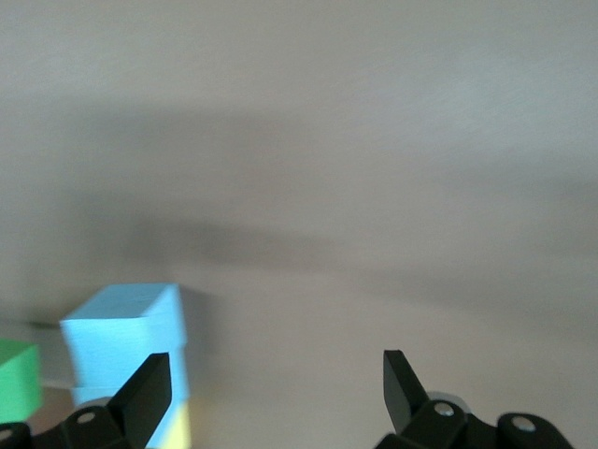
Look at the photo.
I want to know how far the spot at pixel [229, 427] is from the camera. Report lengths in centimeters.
I'd estimate 36 centimeters.
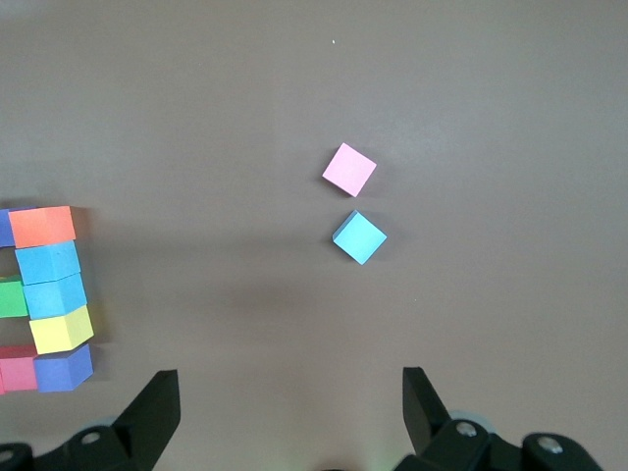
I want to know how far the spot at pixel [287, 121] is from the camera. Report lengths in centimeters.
I'd estimate 62 centimeters.
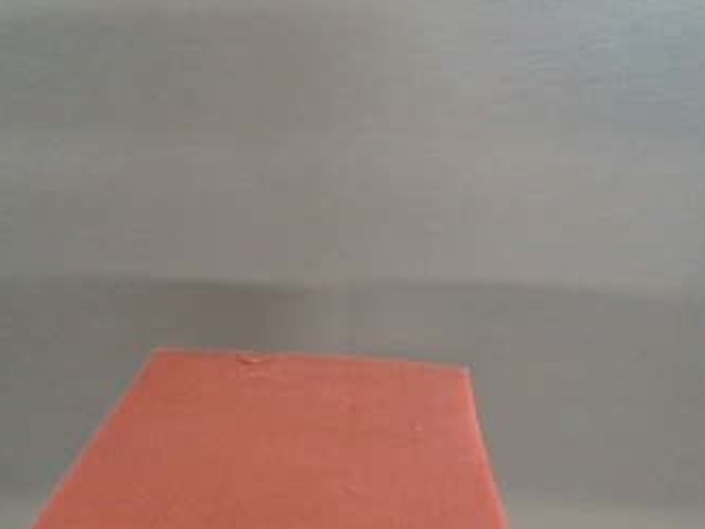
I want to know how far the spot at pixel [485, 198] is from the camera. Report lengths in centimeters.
I'd estimate 21 centimeters.
